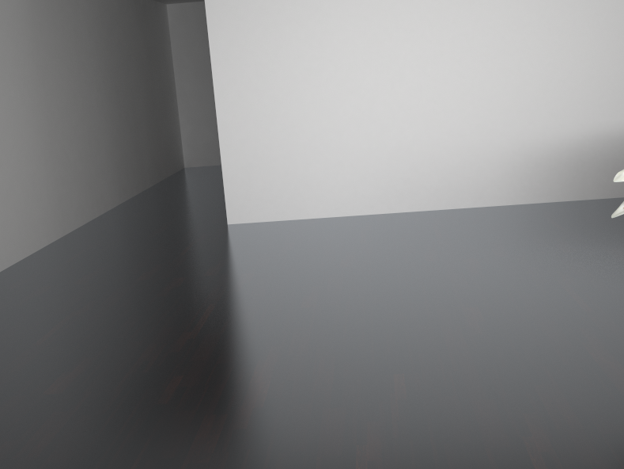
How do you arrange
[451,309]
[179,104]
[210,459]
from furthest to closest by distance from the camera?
1. [179,104]
2. [451,309]
3. [210,459]

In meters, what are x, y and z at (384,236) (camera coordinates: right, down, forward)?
(0.53, 0.01, 5.03)

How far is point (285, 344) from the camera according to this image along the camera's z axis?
3.24 m

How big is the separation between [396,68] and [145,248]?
2404mm

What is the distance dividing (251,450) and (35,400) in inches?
41.4

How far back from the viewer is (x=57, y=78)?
5.98 m

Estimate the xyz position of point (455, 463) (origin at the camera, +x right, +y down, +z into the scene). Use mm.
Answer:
(440, 699, 2190)

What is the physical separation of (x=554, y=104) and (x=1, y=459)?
181 inches

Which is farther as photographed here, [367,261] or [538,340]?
[367,261]

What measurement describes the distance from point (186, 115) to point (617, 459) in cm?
838

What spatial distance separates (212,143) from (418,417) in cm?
775

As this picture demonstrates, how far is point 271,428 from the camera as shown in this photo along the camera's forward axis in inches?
98.6

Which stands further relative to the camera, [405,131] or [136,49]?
[136,49]

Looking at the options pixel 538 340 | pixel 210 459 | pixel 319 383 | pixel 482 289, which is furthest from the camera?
pixel 482 289

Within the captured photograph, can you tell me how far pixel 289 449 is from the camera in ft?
7.76

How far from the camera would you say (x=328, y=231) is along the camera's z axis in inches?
210

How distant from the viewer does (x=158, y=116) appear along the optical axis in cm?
879

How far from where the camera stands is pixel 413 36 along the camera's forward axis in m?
5.42

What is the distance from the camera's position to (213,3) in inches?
215

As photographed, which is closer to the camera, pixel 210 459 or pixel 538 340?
pixel 210 459

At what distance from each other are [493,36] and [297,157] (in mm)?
1844

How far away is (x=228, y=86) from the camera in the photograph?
5.62m

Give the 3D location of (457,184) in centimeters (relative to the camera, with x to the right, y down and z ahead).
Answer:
(120, -41, 567)
